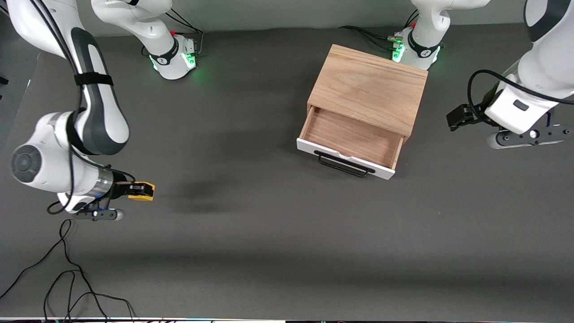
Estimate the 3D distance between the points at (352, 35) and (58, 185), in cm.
121.2
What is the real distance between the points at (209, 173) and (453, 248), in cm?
89.7
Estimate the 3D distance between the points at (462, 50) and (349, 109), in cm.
70.9
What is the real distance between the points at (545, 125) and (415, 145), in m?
0.499
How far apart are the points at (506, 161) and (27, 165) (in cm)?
139.0
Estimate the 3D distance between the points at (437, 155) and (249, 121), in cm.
73.6
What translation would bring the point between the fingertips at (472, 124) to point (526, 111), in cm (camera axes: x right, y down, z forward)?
-5.1, 0.6, -20.9
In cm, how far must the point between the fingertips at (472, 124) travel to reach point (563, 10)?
31.0
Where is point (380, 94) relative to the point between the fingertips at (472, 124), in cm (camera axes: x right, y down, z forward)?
-10.8, -13.6, 30.5
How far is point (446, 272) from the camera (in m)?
0.954
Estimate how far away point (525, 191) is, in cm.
103.2
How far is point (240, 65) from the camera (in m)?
1.271
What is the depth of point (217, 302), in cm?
95.4
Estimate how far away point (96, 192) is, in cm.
66.3
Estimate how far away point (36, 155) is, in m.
0.537
